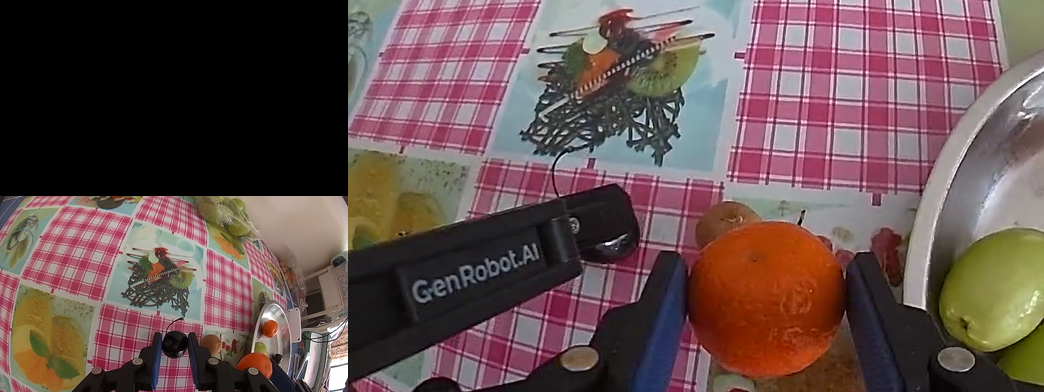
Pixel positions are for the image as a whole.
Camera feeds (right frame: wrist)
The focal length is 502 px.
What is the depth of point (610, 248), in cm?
17.8
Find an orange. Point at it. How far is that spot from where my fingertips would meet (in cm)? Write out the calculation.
Where the fingertips would meet: pixel (764, 271), depth: about 12.9 cm
Orange: pixel (766, 296), depth: about 11.0 cm
Ahead = object depth - fingertip depth = 11.0 - 12.9 = -1.9 cm
Right of the fingertips: about 0.0 cm
Down from the fingertips: about 0.1 cm
Distance = sqrt(ahead^2 + right^2 + down^2) = sqrt((-1.9)^2 + 0.0^2 + 0.1^2) = 1.9 cm
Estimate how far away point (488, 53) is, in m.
0.251
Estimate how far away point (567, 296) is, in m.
0.188
